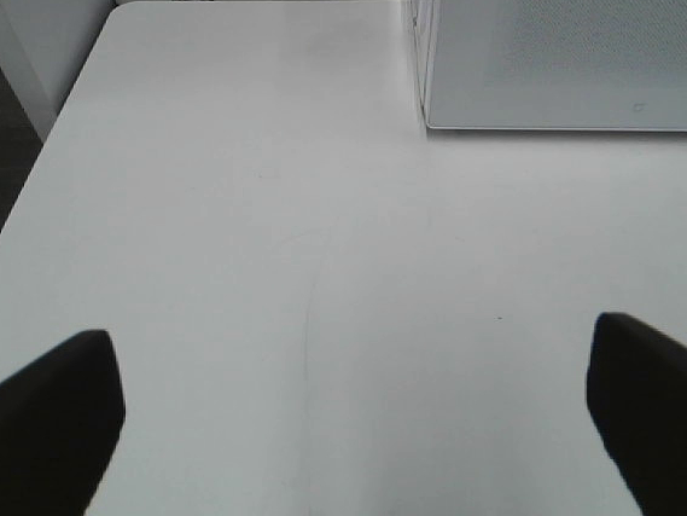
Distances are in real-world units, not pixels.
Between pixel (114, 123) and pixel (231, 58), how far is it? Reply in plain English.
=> My estimate is 14.1 cm.
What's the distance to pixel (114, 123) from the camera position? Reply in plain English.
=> The camera is 55.8 cm from pixel (114, 123).
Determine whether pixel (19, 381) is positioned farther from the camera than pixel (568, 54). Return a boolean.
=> False
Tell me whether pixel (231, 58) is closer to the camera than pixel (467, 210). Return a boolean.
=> False
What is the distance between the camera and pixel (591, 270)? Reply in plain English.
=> Maybe 44.2 cm.
